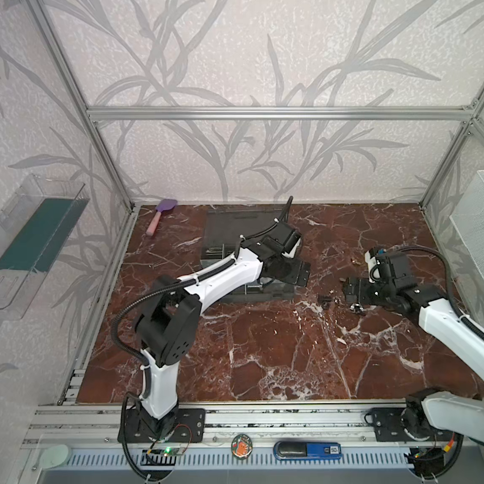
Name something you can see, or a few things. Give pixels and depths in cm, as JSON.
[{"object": "purple pink brush", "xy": [167, 203], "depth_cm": 125.5}, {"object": "round orange badge", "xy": [242, 444], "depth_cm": 72.2}, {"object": "aluminium frame crossbar", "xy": [440, 114], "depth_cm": 96.5}, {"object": "blue black usb device", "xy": [286, 449], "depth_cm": 67.3}]
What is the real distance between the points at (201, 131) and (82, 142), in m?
0.373
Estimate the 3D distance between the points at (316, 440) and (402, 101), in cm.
98.0
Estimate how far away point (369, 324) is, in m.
0.929
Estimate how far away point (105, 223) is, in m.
1.129
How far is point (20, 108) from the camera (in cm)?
73.3
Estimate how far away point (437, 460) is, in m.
0.714
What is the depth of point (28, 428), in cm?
75.7
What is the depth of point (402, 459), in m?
0.716
